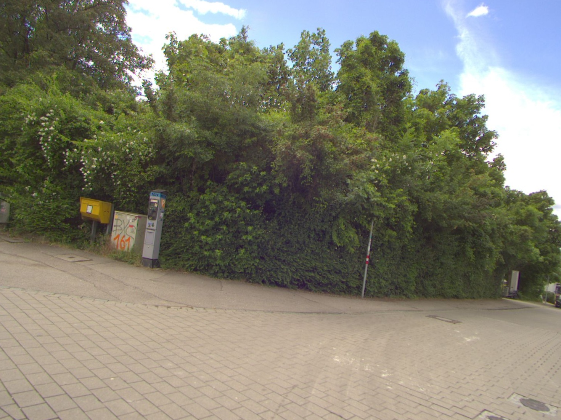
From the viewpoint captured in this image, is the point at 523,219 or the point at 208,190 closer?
the point at 208,190

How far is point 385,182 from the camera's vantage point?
11682 mm

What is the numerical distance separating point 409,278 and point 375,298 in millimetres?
2873

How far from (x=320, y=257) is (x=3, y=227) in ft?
31.6

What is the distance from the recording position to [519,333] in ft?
33.3

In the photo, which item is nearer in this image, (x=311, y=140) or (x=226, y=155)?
(x=311, y=140)

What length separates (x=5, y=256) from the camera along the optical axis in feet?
28.2

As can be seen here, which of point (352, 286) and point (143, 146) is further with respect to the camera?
point (352, 286)

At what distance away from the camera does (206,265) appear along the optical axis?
9696 millimetres

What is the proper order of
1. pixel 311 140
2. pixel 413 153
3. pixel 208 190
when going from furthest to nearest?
pixel 413 153, pixel 208 190, pixel 311 140

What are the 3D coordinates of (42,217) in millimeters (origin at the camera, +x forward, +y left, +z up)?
(10497, 6513, -212)

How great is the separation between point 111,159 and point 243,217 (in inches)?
158

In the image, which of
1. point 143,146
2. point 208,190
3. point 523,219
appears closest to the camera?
point 143,146

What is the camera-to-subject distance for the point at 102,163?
1035 centimetres

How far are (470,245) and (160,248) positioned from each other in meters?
15.0

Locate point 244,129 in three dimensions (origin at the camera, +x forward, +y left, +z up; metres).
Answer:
(9.60, 0.91, 1.95)

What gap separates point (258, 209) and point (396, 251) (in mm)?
5594

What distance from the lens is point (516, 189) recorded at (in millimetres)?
29063

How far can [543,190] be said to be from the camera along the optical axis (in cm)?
3882

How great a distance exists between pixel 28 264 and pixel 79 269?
1.02 metres

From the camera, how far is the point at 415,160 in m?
11.9

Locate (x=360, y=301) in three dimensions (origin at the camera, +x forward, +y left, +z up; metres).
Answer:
(10.95, -2.37, -2.59)

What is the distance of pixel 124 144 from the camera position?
33.0ft
